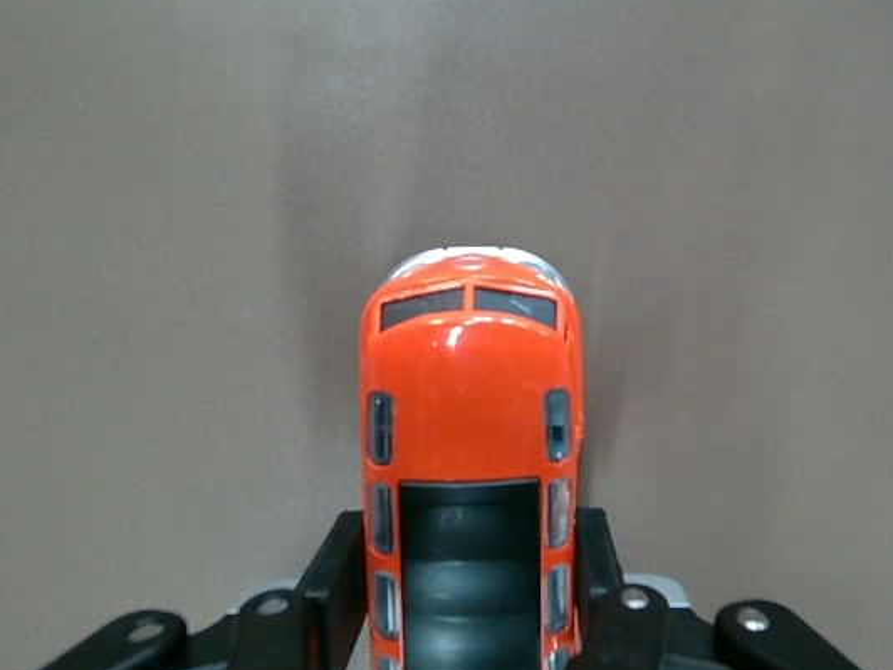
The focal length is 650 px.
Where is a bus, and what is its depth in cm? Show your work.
Location: (469, 331)
Endpoints: (363, 470), (576, 470)
Size in pixels = 576 - 363 = 213 px
True size ~ 4.3 cm
Distance = focal length * true size / size in pixels = 650 * 4.3 / 213 = 13.1 cm
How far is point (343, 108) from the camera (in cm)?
16.0
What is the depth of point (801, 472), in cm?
17.4
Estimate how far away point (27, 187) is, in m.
0.157
